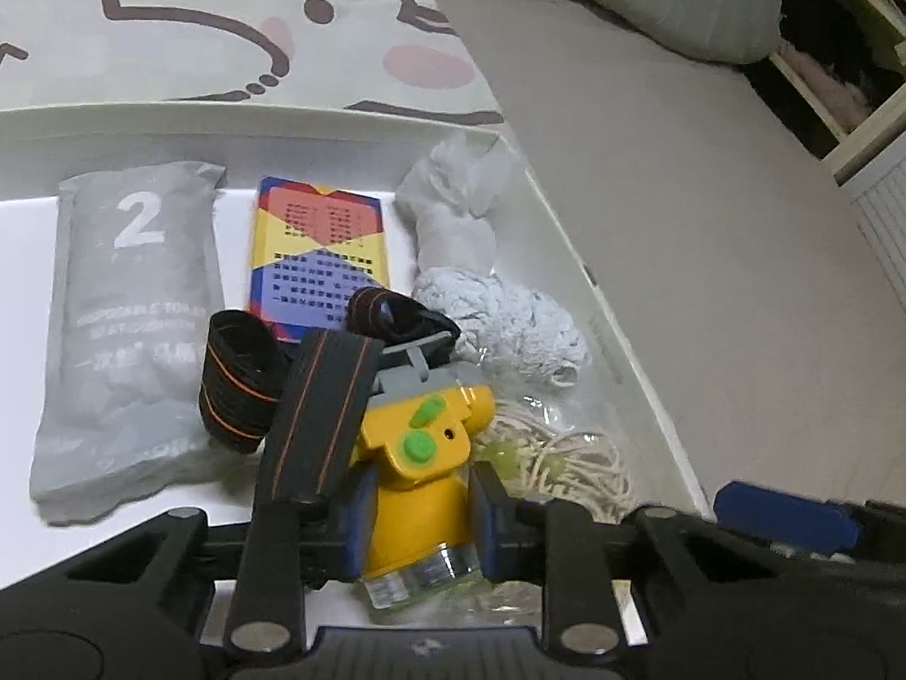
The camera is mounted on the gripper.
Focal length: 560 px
Prompt: wondering how long the black strap located at <246, 368> is
Options: 7.6 cm | 3.9 cm | 2.0 cm
Response: 3.9 cm

Prompt: In this picture, how far from the camera is the cluttered drawer located at <847, 60>?
Options: 262.1 cm | 48.2 cm | 84.8 cm | 149.1 cm
Response: 84.8 cm

Prompt: Quick check: how far is the cluttered drawer located at <847, 60> from the black strap located at <246, 368>?
Options: 136.1 cm | 259.3 cm
Response: 136.1 cm

